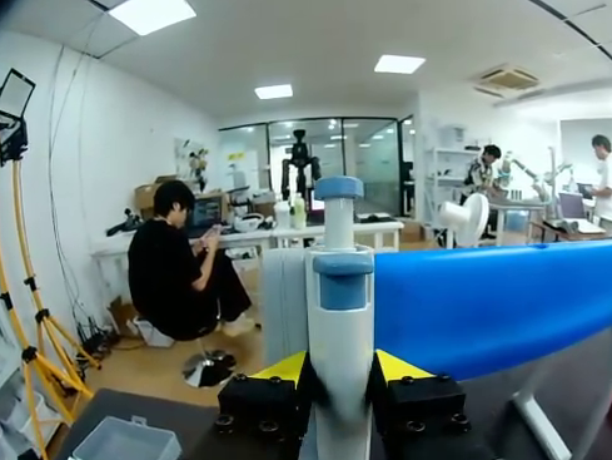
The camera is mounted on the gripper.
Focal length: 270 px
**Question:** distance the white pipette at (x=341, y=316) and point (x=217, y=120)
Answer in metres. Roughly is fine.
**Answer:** 6.19 m

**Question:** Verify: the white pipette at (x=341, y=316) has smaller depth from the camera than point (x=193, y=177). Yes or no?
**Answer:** Yes

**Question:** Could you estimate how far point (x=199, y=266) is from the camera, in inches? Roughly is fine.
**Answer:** 50 in

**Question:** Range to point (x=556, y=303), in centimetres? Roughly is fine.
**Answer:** 10 cm

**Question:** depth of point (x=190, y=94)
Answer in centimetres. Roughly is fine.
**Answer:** 365 cm

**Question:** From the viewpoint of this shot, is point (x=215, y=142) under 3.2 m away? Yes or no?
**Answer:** No

